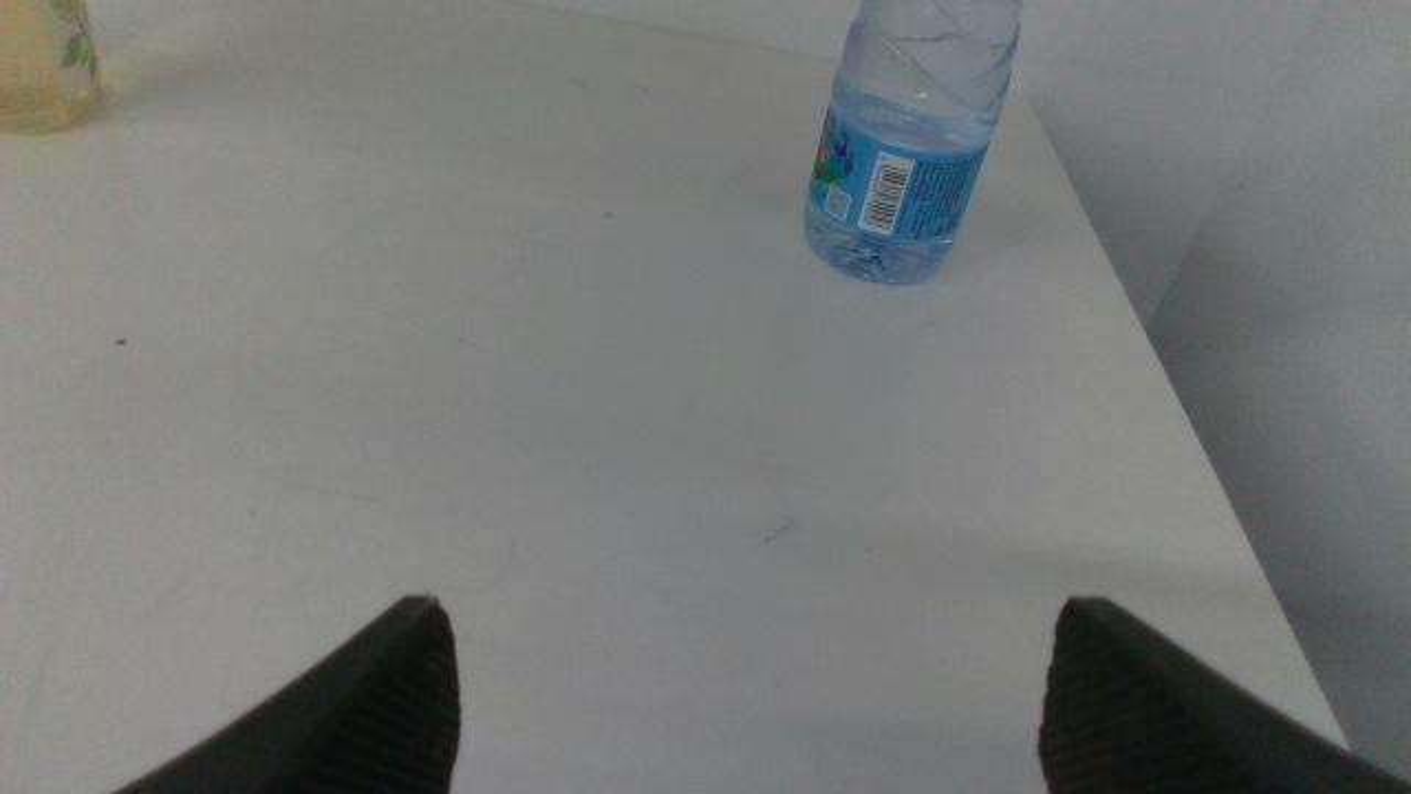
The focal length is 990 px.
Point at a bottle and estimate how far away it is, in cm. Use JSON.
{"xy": [929, 54], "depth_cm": 37.3}
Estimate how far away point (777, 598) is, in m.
0.276
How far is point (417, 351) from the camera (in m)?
0.335
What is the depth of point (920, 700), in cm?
25.8
